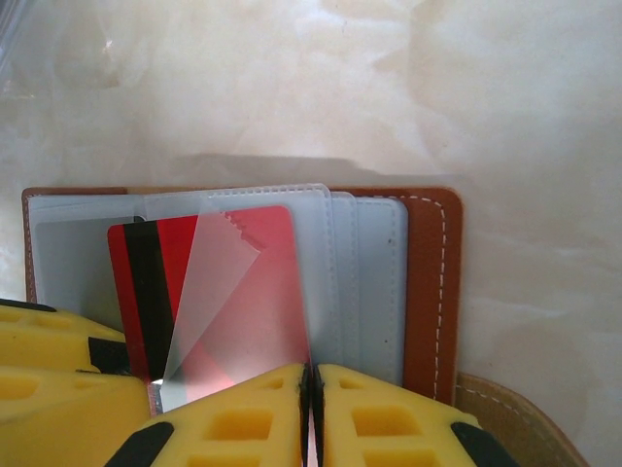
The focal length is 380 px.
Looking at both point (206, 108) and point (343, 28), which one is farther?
point (206, 108)

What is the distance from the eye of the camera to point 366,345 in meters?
0.09

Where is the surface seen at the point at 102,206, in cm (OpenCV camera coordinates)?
(-6.5, -1.0, 11.9)

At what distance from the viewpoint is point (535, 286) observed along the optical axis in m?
0.08

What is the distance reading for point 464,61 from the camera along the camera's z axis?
7.8cm

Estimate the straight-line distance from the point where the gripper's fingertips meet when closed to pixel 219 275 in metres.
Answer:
0.04

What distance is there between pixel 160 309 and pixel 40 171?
93mm

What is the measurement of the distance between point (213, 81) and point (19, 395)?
8.8cm

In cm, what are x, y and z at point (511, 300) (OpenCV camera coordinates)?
(4.1, 1.3, 7.8)

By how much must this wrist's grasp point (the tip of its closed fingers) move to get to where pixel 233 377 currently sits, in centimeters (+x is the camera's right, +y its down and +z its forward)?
(-2.1, 0.1, 0.6)

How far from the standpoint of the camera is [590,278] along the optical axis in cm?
7.2

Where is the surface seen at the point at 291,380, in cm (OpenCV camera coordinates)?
(-0.4, 3.0, 7.9)

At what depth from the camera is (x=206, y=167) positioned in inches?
4.37

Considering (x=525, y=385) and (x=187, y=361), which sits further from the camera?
(x=187, y=361)

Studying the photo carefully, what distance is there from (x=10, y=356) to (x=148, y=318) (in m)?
0.04

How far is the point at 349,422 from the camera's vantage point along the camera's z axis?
0.06m

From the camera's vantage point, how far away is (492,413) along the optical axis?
81mm

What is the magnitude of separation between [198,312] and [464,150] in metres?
0.07

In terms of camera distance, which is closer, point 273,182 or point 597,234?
point 597,234

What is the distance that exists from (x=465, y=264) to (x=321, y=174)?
0.129ft

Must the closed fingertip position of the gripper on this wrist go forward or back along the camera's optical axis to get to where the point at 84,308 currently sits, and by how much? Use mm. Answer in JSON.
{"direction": "forward", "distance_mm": 34}

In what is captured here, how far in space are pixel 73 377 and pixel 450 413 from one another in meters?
0.08

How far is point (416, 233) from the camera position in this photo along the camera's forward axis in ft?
0.27

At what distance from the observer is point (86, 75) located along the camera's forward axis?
13.1 cm

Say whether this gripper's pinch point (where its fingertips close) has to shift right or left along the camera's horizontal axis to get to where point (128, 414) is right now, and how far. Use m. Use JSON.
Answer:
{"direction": "left", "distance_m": 0.042}
